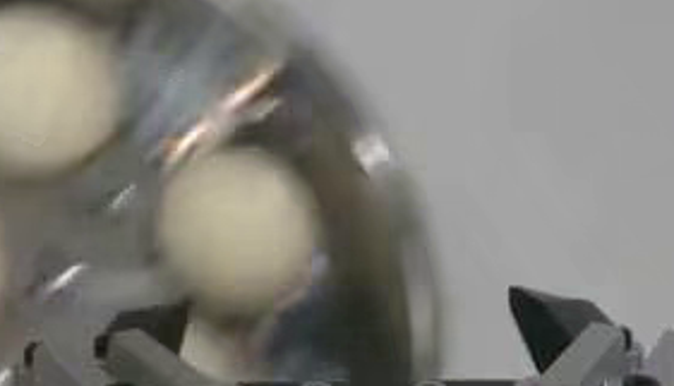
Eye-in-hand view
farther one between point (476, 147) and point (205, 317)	point (476, 147)
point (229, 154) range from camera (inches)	14.5
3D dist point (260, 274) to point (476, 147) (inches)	10.9
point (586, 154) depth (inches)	20.0
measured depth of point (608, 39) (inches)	19.2
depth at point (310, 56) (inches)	15.6
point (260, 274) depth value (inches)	13.3
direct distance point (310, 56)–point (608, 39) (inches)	8.0
